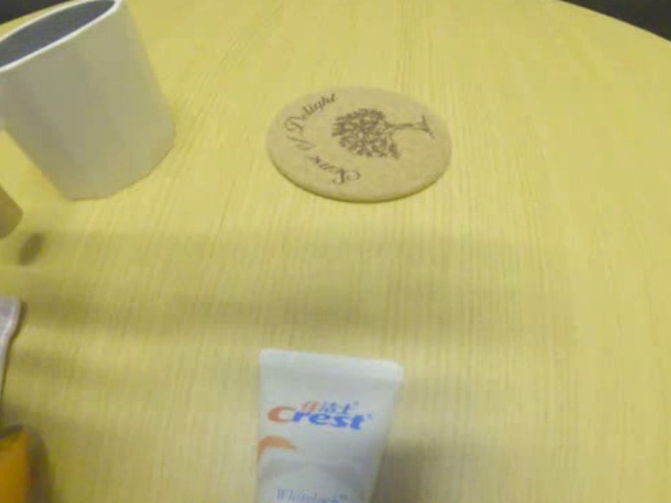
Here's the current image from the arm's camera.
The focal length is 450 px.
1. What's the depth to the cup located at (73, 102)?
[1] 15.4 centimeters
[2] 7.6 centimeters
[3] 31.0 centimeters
1
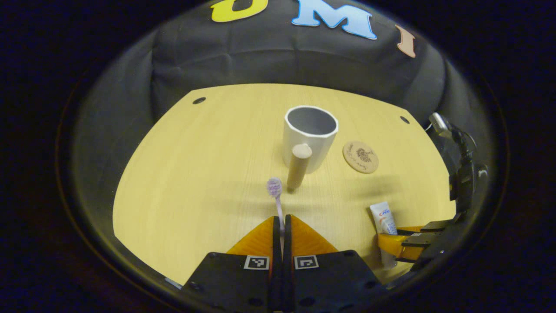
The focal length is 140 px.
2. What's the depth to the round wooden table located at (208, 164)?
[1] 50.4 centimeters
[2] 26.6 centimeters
2
